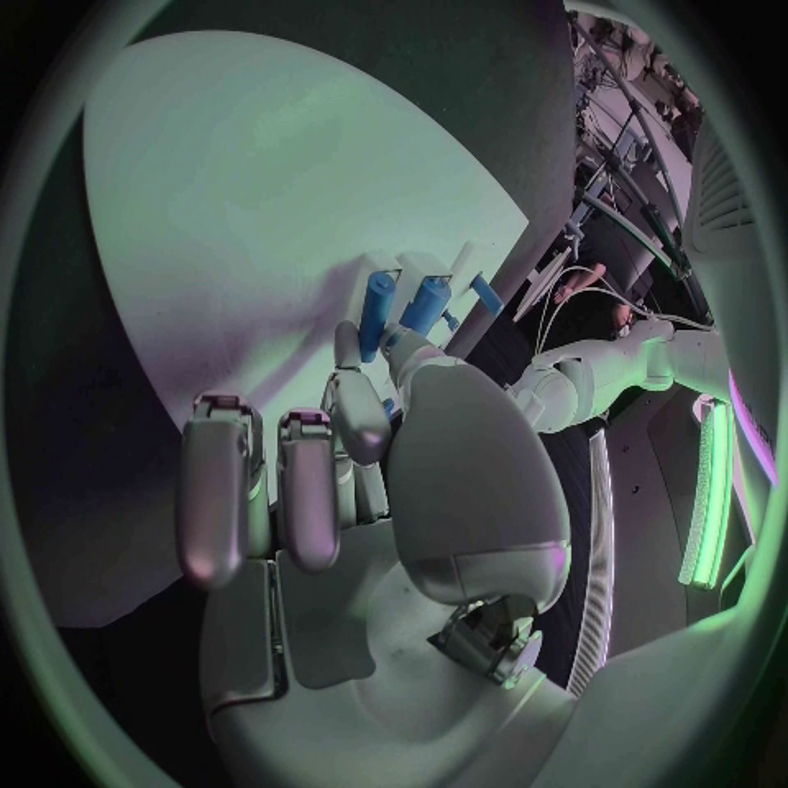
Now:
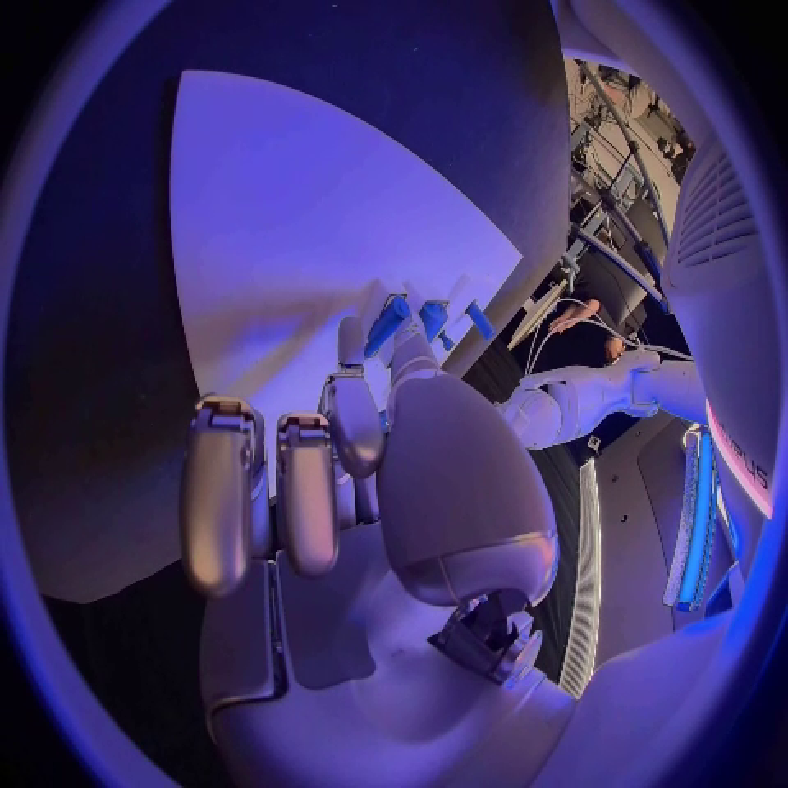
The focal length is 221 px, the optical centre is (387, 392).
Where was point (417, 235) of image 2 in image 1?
[410, 197]
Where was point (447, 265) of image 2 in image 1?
[448, 232]
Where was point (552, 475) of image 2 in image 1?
[564, 450]
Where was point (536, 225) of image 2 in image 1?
[542, 187]
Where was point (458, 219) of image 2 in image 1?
[458, 176]
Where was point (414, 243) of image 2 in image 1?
[407, 207]
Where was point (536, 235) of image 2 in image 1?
[542, 198]
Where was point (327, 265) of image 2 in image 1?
[297, 243]
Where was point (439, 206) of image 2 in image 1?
[433, 160]
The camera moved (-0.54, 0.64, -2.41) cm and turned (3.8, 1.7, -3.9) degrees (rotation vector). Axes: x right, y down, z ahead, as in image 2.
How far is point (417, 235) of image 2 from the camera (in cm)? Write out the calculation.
Match in image 1: (410, 197)
Lens distortion: too large to triangulate
Depth by eye ≈ 13.1 cm
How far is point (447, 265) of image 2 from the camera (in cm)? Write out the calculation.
Match in image 1: (448, 232)
Lens distortion: too large to triangulate
Depth by eye ≈ 17.8 cm
